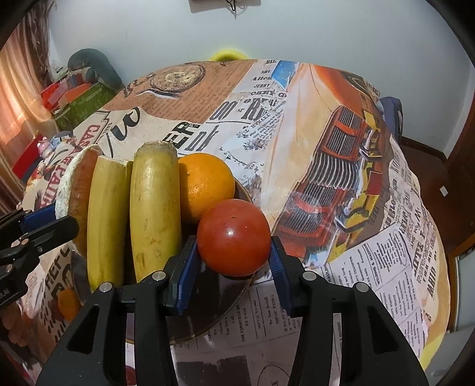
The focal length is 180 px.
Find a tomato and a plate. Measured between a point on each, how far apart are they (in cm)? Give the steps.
Tomato: pixel (233, 236), depth ≈ 9.6 cm
Plate: pixel (215, 294), depth ≈ 11.5 cm
Gap across the image ≈ 4.9 cm
Depth gap = 11.5 - 9.6 = 1.9 cm
Total distance = sqrt(gap across the image^2 + depth gap^2) = sqrt(4.9^2 + 1.9^2) = 5.3 cm
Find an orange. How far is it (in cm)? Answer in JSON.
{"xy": [207, 180], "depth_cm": 14.0}
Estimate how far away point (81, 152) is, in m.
0.102
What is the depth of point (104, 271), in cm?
10.2
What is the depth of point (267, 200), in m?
0.167
